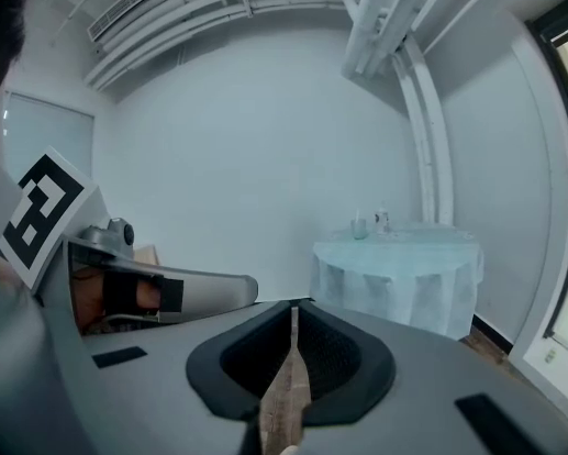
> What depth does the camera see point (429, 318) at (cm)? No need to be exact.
38
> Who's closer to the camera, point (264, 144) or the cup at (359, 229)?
cup at (359, 229)
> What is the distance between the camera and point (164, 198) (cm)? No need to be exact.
146
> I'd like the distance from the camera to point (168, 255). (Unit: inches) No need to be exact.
62
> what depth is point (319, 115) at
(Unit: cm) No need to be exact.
115
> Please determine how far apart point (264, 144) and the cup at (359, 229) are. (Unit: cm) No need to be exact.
99
